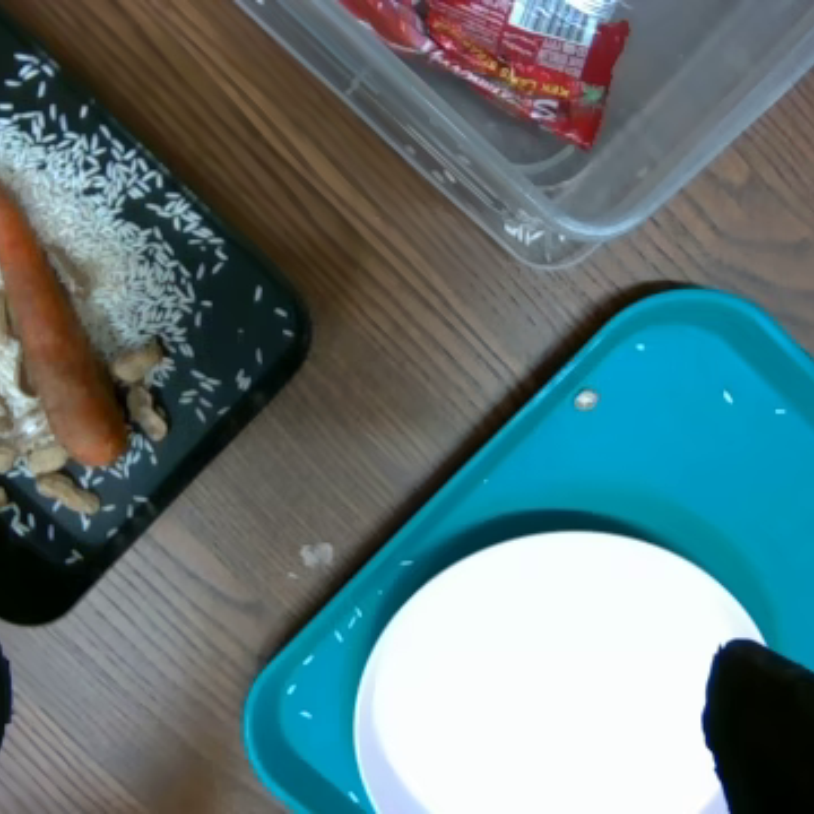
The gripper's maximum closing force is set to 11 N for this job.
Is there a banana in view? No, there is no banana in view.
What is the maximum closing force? The maximum closing force is 11 N.
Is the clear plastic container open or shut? Open, no lid on
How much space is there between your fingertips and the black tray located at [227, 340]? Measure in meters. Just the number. 0.238
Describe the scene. A wooden surface holds a black tray with rice grains, peanuts in their shells and a carrot-like orange item. A blue tray carries a round white object and a few scattered grains. A clear plastic container with red packaging inside sits at the top.
